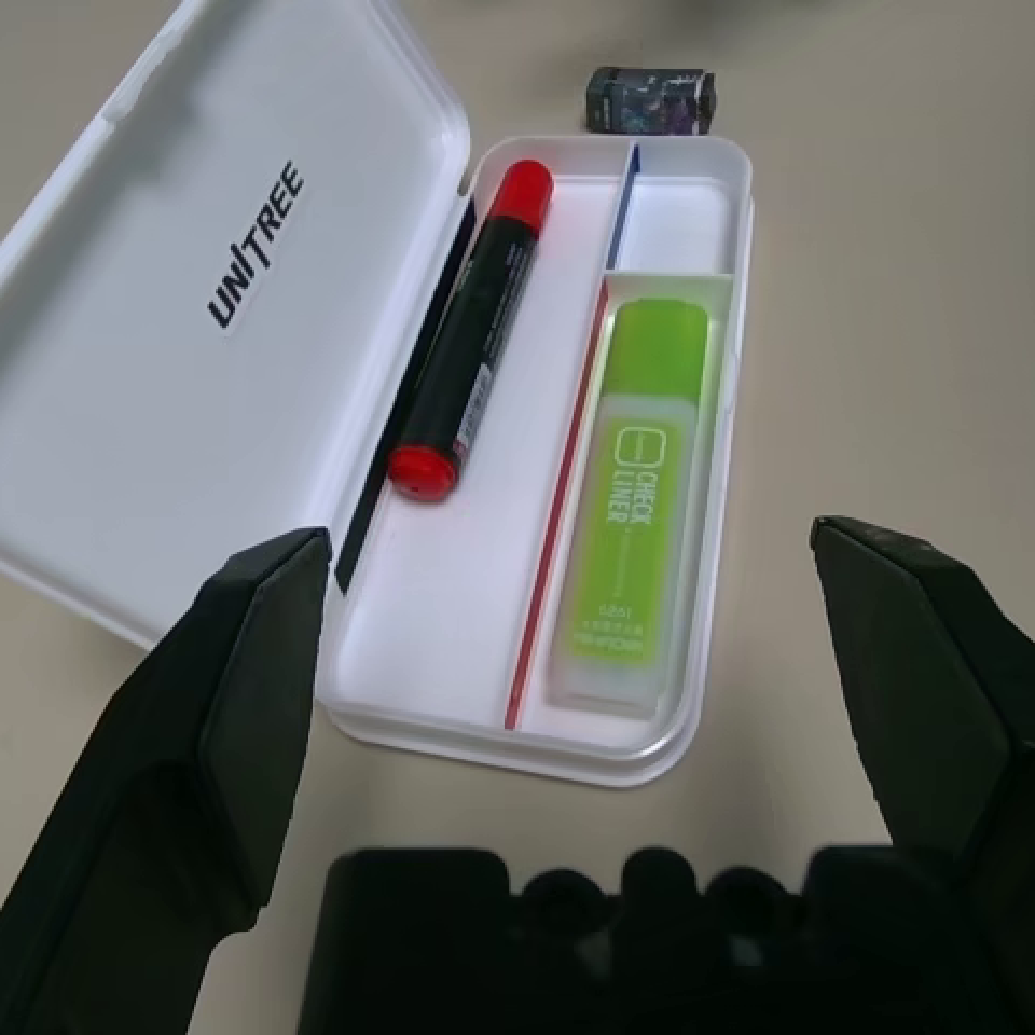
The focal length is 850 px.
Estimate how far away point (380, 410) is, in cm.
22.2
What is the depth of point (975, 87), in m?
0.288
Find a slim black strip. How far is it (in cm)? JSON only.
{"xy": [402, 397], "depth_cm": 22.7}
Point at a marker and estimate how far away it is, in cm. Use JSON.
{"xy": [473, 333], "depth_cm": 23.2}
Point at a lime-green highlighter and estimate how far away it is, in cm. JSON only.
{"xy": [632, 507], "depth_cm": 19.8}
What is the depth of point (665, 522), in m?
0.196
